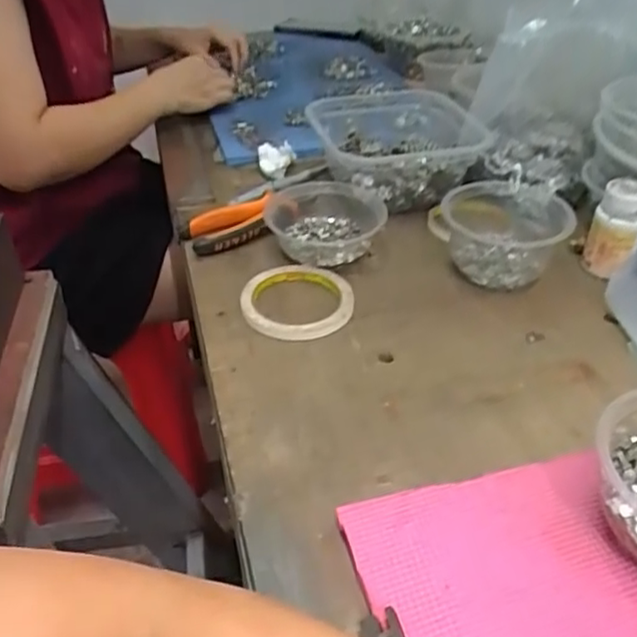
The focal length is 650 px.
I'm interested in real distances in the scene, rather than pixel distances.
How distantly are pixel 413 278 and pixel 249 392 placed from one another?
20.2 centimetres

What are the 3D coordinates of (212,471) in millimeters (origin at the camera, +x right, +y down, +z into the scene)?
(-220, 316, 1344)

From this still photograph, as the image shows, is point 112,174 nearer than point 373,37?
Yes

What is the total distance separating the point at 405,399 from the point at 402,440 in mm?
36

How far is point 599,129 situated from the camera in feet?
2.00

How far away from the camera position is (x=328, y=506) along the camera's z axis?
0.41 meters

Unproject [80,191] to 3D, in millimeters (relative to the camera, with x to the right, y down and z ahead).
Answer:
(-316, -168, 861)

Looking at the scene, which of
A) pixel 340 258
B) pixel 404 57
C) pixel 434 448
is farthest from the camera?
pixel 404 57

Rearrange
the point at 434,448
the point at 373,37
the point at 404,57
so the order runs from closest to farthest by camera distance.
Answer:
the point at 434,448 → the point at 404,57 → the point at 373,37

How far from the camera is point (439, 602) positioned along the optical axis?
0.35m

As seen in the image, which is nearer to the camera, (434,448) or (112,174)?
(434,448)

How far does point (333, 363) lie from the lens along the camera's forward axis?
0.51 m

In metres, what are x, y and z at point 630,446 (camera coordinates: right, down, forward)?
(0.189, 0.078, 0.392)

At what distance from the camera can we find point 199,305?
0.57 m

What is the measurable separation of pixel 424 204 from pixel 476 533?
0.40 meters

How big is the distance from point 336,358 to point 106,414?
0.41 meters

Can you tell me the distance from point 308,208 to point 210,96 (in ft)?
1.07

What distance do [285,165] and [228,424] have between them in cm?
39.8

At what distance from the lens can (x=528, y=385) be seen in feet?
1.65

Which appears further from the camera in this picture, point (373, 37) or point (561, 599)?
point (373, 37)

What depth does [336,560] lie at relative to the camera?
37.9 cm

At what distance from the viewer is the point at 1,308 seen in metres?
0.56

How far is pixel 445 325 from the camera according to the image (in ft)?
1.83
